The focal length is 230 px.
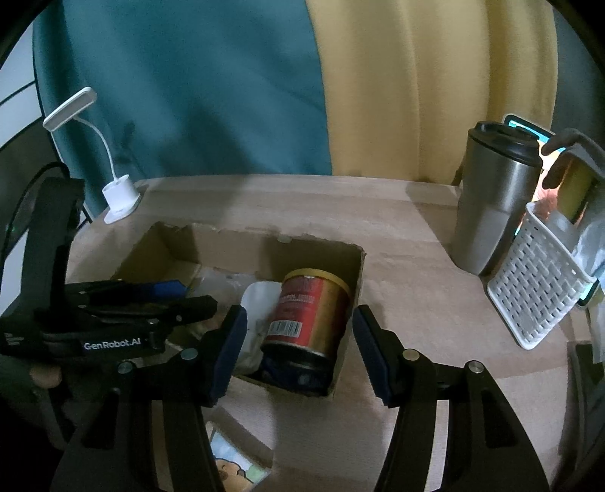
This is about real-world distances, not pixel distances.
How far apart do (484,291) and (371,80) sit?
329 mm

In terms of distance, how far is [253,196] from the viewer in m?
0.42

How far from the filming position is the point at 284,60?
0.929 feet

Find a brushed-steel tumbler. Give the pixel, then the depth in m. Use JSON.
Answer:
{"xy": [495, 204], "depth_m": 0.160}

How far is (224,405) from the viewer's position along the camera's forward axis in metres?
0.17

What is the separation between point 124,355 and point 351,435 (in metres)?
0.17

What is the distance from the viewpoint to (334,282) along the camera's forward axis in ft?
0.55

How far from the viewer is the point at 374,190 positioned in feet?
1.26

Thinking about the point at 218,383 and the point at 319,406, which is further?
the point at 319,406

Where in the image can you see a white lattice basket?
(536, 291)

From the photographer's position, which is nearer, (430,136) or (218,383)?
(218,383)

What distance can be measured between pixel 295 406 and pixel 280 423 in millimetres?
21

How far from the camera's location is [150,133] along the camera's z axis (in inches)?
17.15

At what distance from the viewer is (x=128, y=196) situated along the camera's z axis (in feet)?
1.47

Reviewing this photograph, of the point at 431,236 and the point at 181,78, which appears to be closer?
the point at 431,236

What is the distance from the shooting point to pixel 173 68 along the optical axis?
301 mm

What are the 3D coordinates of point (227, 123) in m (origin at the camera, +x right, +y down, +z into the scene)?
(-0.144, -0.244, 0.395)

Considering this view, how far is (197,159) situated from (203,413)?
51.2 cm

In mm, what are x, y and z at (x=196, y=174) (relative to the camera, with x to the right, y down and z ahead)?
(-263, -184, 526)
